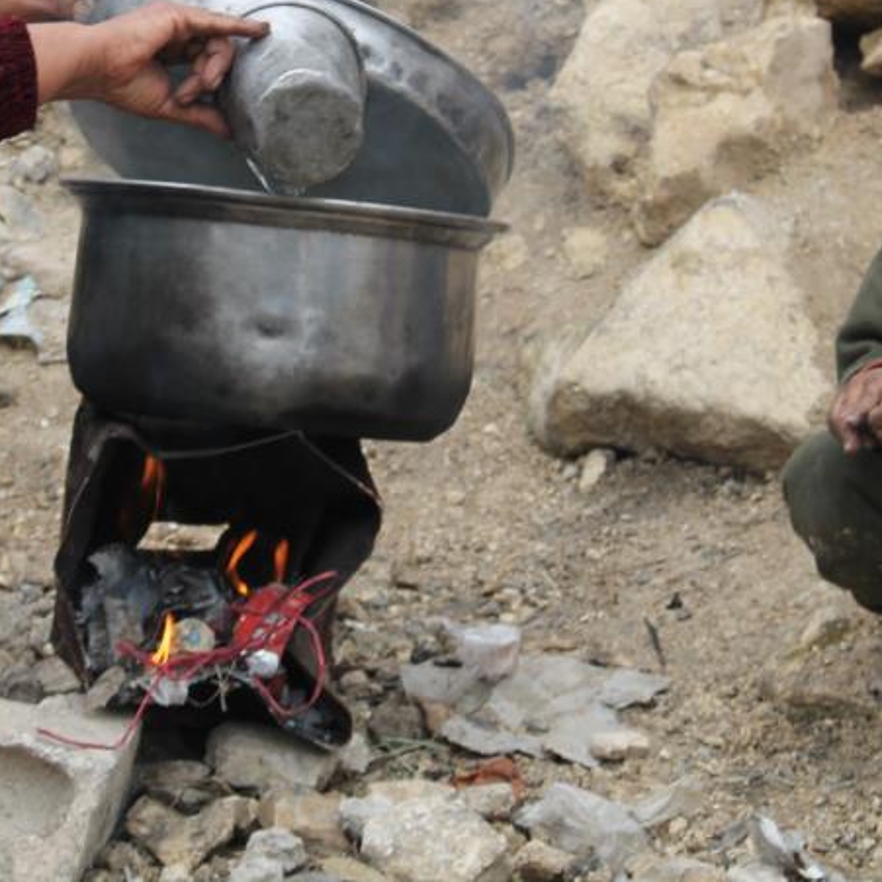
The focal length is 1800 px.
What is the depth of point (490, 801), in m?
3.023
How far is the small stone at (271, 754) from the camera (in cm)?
319.3
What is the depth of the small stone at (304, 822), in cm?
297.5
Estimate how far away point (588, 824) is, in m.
2.935
